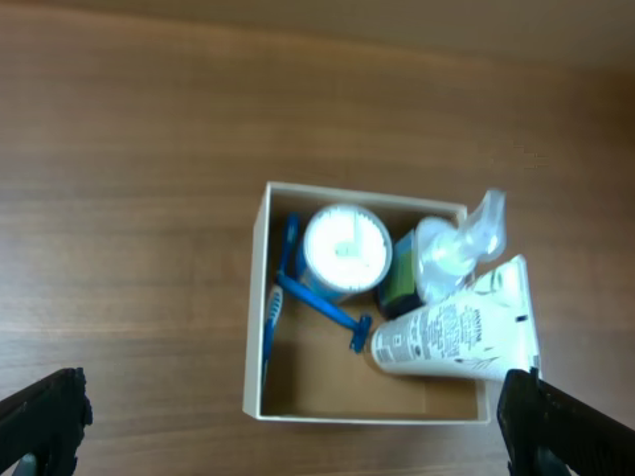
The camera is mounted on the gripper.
1. Estimate the real-world distance between the point at (x=166, y=267) and the point at (x=462, y=87). I need it in inches. Reply in plain English.
Looks like 17.8 inches.
2. From the camera, how far is the point at (x=126, y=292)? I need it in inches. Reply in plain English.
Looks like 15.8 inches.
3. Hey, which is nearer the camera, the point at (x=115, y=345) or the point at (x=463, y=181)? Reply in plain English.
The point at (x=115, y=345) is closer to the camera.
